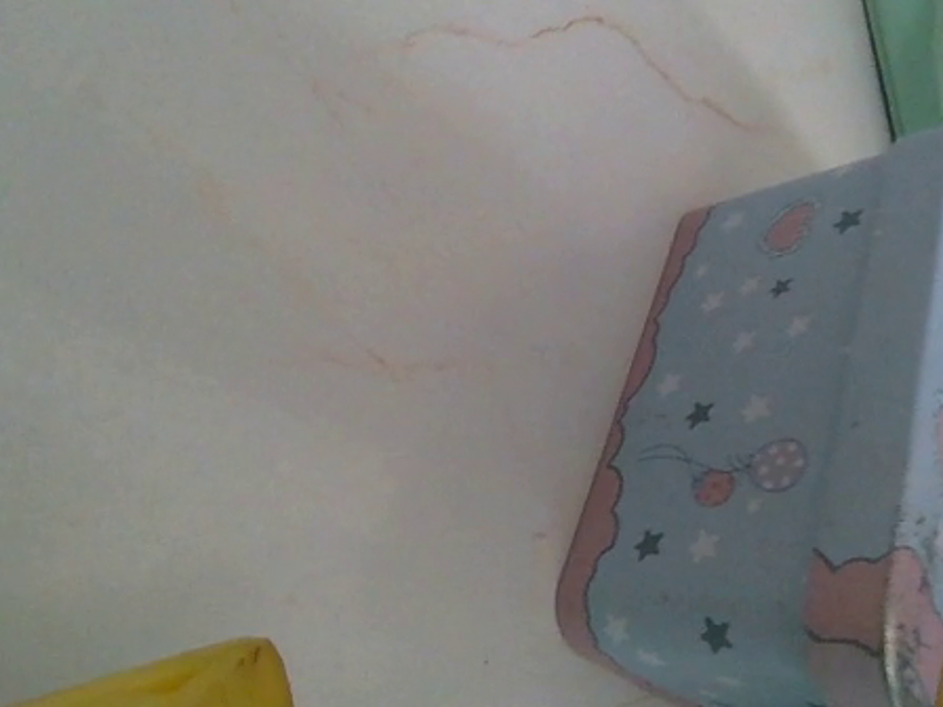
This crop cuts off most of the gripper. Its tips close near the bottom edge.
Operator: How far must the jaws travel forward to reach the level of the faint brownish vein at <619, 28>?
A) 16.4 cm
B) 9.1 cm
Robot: A
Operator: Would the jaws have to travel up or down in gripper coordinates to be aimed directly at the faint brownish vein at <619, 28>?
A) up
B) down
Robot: A
